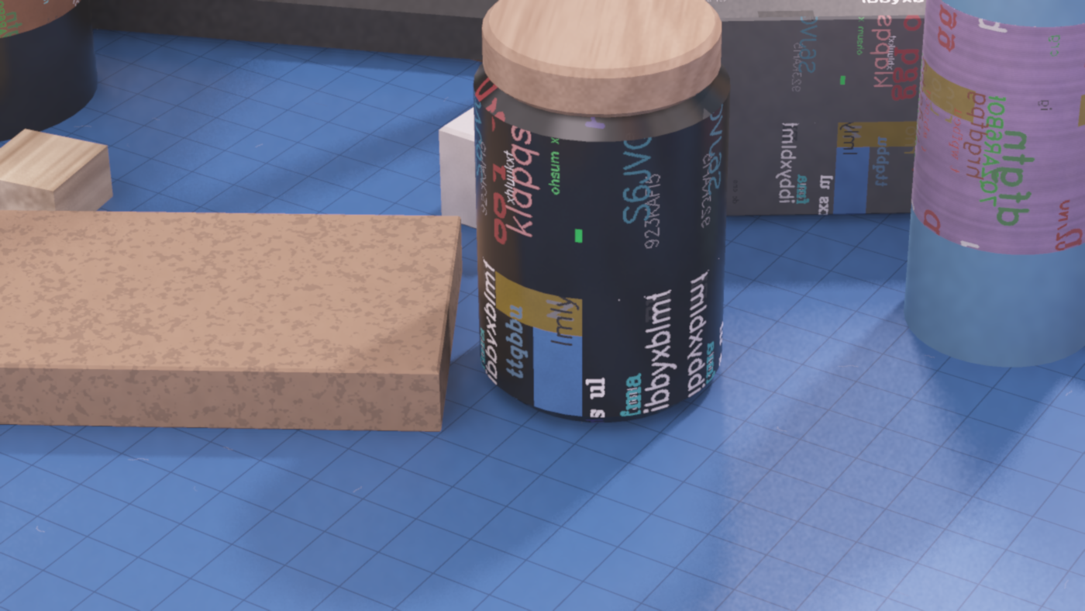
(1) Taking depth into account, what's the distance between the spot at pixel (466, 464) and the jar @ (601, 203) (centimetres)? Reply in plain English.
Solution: Between the spot at pixel (466, 464) and the jar @ (601, 203), the distance is 8.9 cm.
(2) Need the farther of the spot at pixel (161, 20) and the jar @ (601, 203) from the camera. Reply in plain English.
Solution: Given the spot at pixel (161, 20) and the jar @ (601, 203), the farther one from the lens is the spot at pixel (161, 20).
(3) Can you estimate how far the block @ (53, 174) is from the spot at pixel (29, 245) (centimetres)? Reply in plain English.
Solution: The vector from the spot at pixel (29, 245) to the block @ (53, 174) has a length of 5.1 cm.
